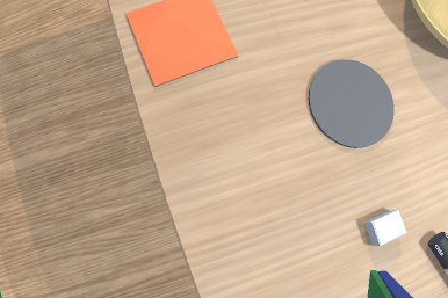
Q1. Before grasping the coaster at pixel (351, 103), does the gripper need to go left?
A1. no

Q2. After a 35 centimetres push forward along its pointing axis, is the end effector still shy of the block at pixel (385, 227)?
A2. no

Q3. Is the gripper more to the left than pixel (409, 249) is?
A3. yes

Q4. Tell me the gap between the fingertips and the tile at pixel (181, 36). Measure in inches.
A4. 12.1 inches

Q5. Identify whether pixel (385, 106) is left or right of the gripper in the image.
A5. right

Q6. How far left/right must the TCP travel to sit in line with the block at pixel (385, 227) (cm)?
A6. right 14.5 centimetres

